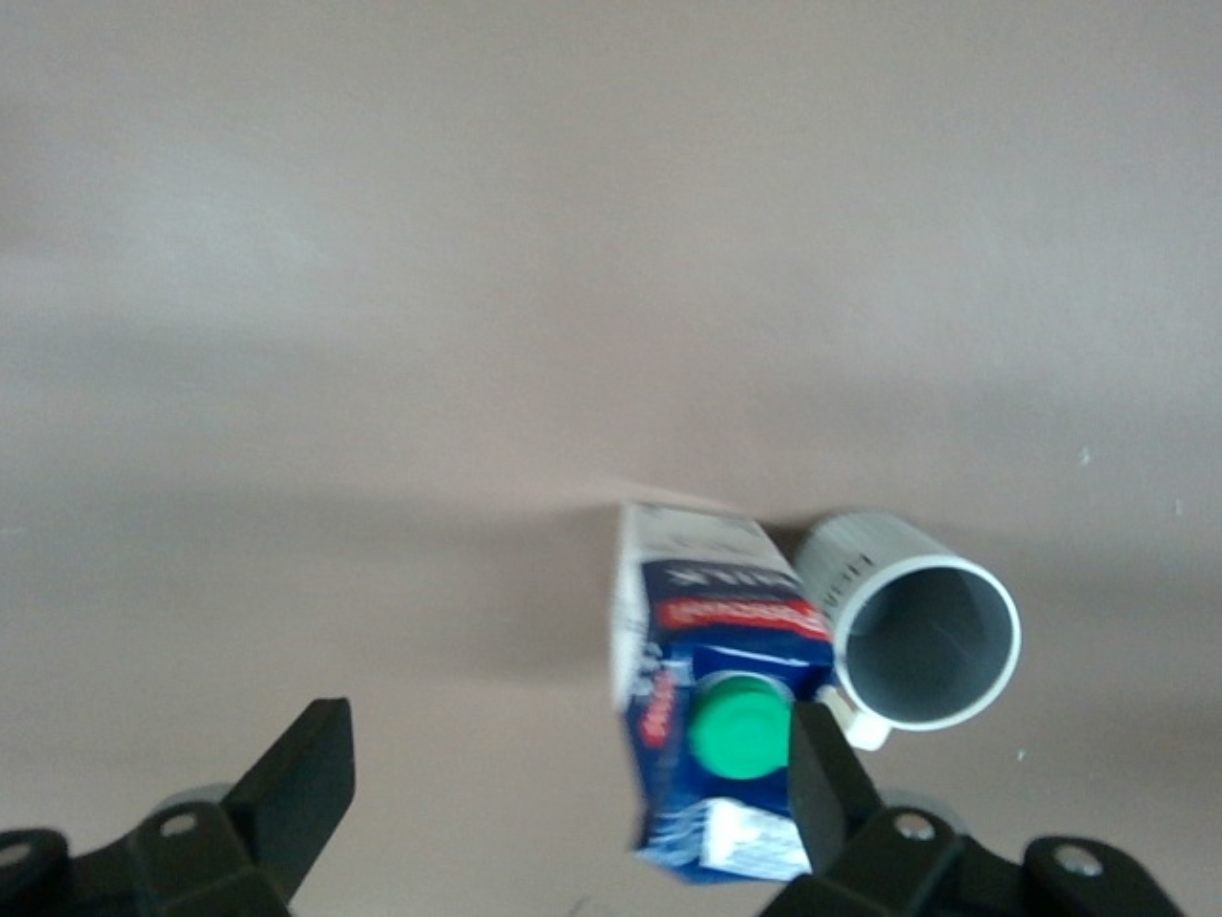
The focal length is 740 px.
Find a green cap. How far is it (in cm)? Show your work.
Pixel: (739, 725)
Endpoints: (739, 677), (739, 778)
Span in the image = 778 - 677 = 101 px
Physical span ≈ 3.2 cm
Distance = focal length · physical span / span in the image = 740 · 3.2 / 101 = 23.4 cm
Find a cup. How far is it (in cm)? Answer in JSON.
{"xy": [927, 635], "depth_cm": 38.7}
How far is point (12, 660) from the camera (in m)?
0.428
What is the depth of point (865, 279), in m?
0.389
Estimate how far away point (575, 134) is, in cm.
37.4
